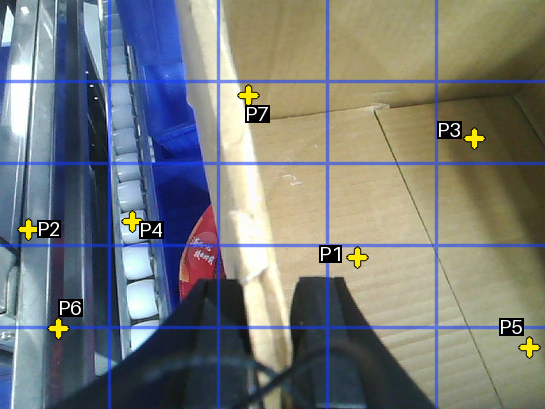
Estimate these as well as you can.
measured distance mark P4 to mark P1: 23.6 centimeters.
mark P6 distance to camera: 36.1 centimeters.
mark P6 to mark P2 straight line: 9.9 centimeters.
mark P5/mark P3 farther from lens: Mark P3.
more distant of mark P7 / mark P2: Mark P2.
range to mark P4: 43.1 centimeters.
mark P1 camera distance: 31.2 centimeters.
